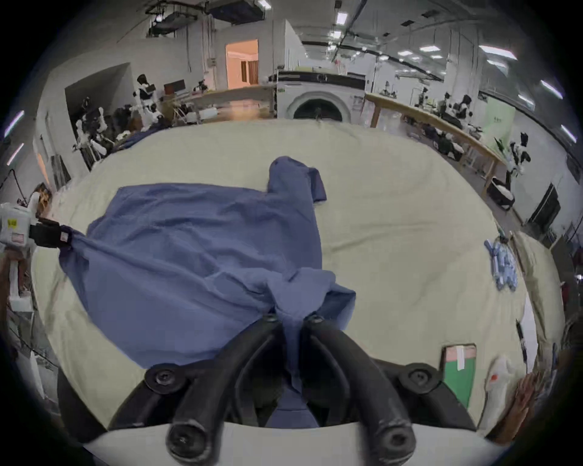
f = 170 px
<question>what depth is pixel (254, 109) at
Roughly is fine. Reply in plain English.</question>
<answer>The z-distance from the camera to pixel (254, 109) is 156 centimeters.</answer>
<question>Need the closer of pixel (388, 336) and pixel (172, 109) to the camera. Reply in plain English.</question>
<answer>Between pixel (388, 336) and pixel (172, 109), the one closer to the camera is pixel (388, 336).</answer>
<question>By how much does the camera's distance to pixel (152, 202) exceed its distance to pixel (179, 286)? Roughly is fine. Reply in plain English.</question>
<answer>The difference in camera distance, pixel (152, 202) minus pixel (179, 286), is 11 centimeters.</answer>
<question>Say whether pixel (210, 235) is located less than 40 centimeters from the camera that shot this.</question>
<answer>Yes.</answer>
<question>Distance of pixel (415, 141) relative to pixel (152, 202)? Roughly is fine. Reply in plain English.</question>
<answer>Pixel (152, 202) and pixel (415, 141) are 112 centimeters apart.</answer>
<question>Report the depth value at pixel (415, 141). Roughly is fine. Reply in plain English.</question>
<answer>The distance from the camera to pixel (415, 141) is 67 centimeters.</answer>
